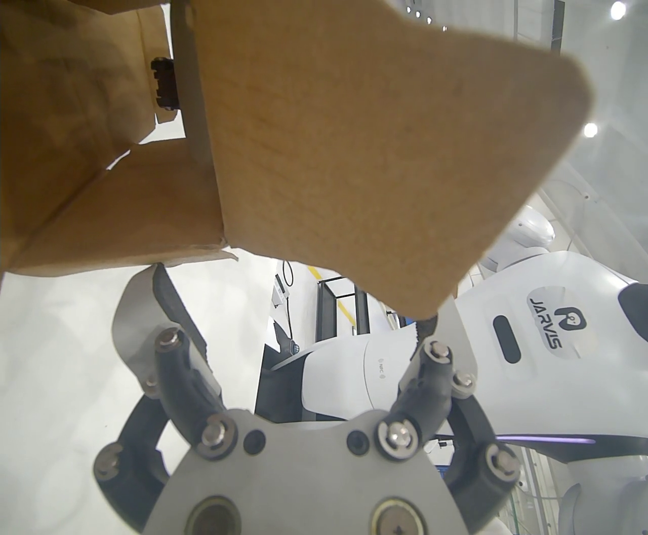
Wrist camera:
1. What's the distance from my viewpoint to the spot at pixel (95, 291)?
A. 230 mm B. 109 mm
A. 230 mm
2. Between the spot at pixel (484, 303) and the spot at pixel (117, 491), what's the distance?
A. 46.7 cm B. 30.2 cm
A. 46.7 cm
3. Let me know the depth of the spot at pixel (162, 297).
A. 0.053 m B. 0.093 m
B. 0.093 m
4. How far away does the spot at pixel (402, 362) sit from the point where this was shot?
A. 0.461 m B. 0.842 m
A. 0.461 m
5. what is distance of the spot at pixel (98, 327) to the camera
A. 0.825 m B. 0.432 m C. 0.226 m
C. 0.226 m
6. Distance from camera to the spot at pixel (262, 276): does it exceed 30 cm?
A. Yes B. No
A. Yes
